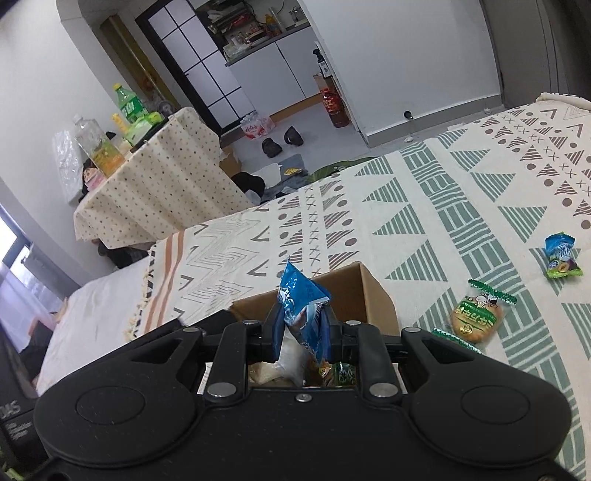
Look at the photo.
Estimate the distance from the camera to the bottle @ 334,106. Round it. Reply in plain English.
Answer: Maybe 167cm.
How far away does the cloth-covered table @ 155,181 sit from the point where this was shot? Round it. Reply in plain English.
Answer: Depth: 70cm.
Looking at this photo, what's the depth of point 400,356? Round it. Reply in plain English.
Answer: Around 8cm.
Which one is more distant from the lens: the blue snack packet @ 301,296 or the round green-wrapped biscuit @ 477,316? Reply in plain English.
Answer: The round green-wrapped biscuit, I'd say.
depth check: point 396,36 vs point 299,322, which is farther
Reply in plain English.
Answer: Point 396,36 is deeper.
